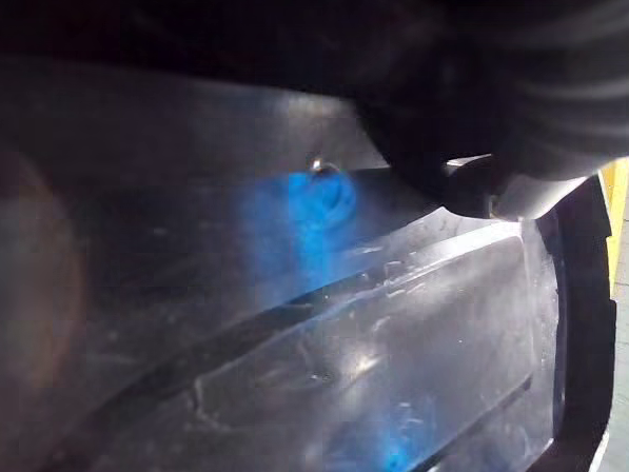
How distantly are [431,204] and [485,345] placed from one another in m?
0.077

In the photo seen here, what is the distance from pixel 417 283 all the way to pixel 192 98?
0.304 feet

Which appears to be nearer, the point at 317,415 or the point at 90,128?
the point at 90,128

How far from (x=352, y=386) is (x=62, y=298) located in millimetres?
78

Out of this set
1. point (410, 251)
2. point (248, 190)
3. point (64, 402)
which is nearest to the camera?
point (64, 402)

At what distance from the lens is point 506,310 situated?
0.160m

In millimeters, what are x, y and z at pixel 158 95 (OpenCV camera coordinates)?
(-31, -28, 70)

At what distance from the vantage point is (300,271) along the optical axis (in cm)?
9.4

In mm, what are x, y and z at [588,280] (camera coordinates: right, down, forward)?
(185, 30, 215)

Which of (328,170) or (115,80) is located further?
(328,170)

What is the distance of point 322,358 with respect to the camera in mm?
93

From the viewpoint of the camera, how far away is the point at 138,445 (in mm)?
72

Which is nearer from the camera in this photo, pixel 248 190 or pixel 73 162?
pixel 73 162

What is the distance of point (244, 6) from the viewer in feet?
0.203

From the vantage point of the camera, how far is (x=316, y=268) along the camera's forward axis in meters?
0.098

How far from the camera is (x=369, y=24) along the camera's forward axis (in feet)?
0.203

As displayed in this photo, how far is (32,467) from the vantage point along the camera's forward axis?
0.063m

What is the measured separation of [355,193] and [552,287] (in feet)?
0.542

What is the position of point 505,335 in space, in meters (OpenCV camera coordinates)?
(0.096, 0.050, 0.160)

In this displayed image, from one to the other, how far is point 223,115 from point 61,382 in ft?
0.207

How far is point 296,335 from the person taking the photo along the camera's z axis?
0.088 meters

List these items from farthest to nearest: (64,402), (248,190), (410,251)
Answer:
(410,251)
(248,190)
(64,402)
